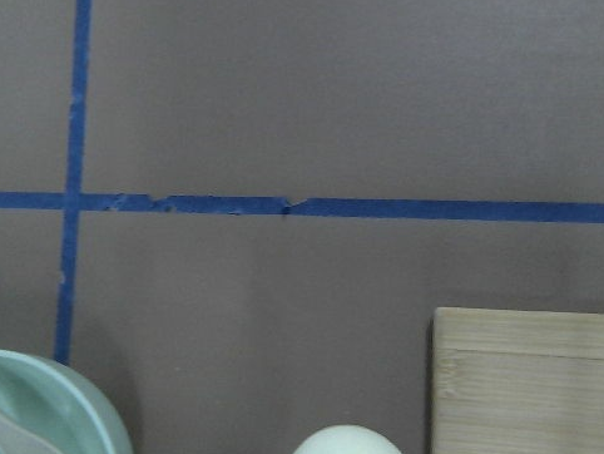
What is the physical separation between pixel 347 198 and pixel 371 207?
1.4 cm

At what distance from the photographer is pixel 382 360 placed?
0.976 ft

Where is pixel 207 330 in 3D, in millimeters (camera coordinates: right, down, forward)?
(-52, 57, 317)

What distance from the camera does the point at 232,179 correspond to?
32.1 cm

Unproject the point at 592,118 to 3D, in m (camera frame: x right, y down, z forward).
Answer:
(0.145, -0.054, 0.291)

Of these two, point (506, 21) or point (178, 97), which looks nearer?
point (506, 21)

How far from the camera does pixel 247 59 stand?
0.326 meters

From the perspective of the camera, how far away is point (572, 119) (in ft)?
0.959

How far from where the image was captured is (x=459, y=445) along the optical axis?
0.271 m

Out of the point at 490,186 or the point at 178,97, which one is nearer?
the point at 490,186

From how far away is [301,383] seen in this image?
0.999 feet

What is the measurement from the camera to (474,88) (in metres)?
0.302

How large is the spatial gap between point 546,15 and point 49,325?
0.320 meters

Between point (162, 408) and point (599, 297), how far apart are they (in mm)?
234

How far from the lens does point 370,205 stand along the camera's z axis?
0.307m

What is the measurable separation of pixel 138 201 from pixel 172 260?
0.040m
